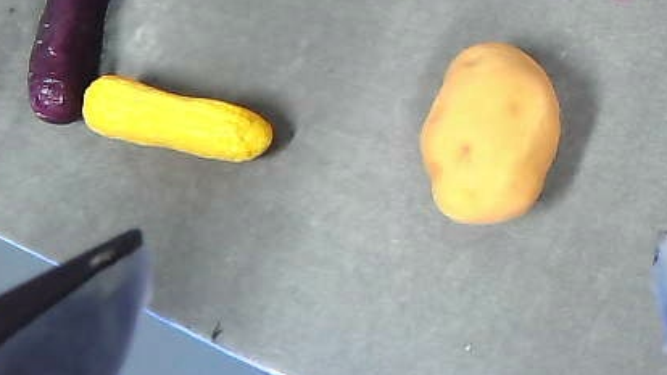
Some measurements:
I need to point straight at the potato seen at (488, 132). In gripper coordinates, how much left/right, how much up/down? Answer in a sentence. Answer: To line the gripper up with the potato seen at (488, 132) in its own frame, it should move 40 millimetres right and 59 millimetres down.
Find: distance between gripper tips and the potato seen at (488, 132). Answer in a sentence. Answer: The potato seen at (488, 132) sits 206 millimetres from the gripper's fingertips.
